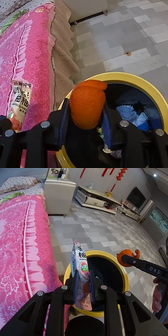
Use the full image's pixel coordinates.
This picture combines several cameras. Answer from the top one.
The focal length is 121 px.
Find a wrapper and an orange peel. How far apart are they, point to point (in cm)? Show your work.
Wrapper: at (21, 95), depth ~ 17.4 cm
Orange peel: at (86, 105), depth ~ 10.4 cm
Difference across the image ~ 10.4 cm
Depth difference = 17.4 - 10.4 = 7.0 cm
Straight-line distance = sqrt(difference across the image**2 + depth difference**2) = sqrt(10.4**2 + 7.0**2) = 12.5 cm
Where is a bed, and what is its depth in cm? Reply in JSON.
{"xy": [15, 55], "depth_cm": 40.4}
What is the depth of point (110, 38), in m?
0.991
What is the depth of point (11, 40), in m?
0.520
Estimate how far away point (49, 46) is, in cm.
45.1
